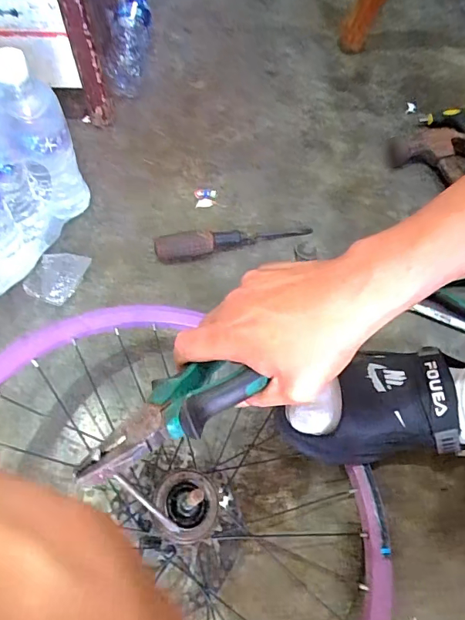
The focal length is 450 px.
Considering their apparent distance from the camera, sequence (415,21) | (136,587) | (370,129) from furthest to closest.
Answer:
(415,21) > (370,129) > (136,587)

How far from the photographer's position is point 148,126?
2.230 ft

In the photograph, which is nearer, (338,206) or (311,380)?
(311,380)

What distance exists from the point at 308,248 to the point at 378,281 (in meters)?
0.34

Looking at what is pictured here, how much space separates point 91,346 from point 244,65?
53.2cm

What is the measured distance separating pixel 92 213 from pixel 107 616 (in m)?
0.60

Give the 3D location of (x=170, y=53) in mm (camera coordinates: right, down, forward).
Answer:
(-104, -432, 748)

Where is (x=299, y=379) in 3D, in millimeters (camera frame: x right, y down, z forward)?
(42, 43, 279)

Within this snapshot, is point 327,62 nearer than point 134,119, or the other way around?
point 134,119

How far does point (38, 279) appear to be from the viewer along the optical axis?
56.1 centimetres

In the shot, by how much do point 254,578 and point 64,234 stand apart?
0.46 m

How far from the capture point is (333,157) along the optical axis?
684 mm

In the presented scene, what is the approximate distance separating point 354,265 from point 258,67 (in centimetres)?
59.4

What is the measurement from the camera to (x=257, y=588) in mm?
434

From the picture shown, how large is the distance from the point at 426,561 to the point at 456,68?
789 mm

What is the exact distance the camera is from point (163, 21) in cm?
77.4

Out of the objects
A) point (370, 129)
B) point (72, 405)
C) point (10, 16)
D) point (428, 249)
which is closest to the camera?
point (428, 249)

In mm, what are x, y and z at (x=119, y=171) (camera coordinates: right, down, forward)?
(-164, -202, 650)

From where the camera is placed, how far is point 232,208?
2.078 ft

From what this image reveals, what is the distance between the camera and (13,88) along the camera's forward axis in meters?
0.44

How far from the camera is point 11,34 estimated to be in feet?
1.99

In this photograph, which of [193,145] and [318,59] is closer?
[193,145]

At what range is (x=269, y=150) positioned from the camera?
0.68 metres
